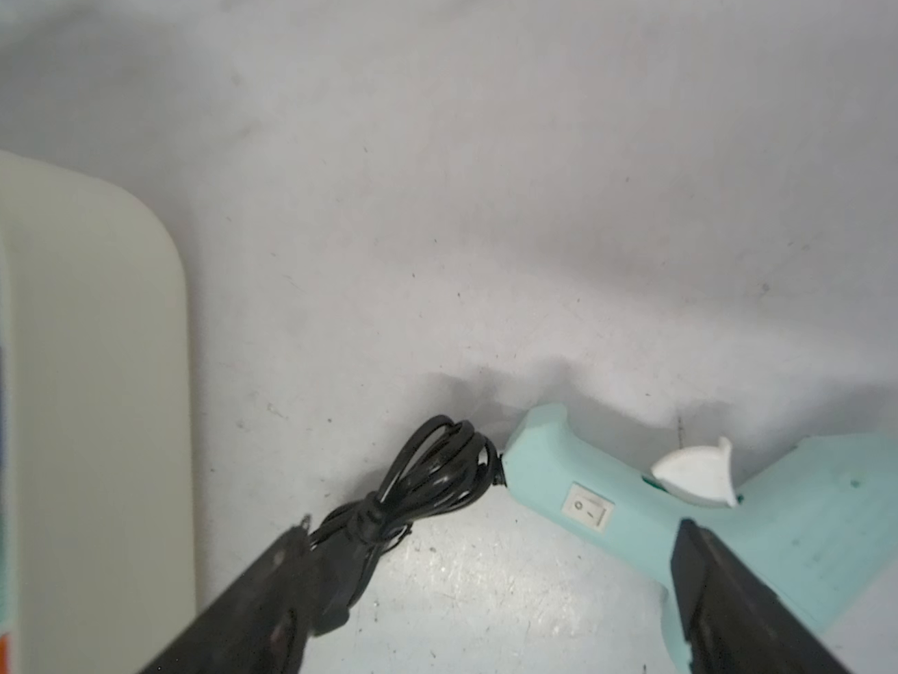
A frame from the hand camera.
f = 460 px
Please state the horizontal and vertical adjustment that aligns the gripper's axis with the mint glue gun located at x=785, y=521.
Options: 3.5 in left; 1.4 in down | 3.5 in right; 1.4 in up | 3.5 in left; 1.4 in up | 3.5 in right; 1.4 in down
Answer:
3.5 in right; 1.4 in down
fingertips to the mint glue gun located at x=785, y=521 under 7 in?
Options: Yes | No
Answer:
Yes
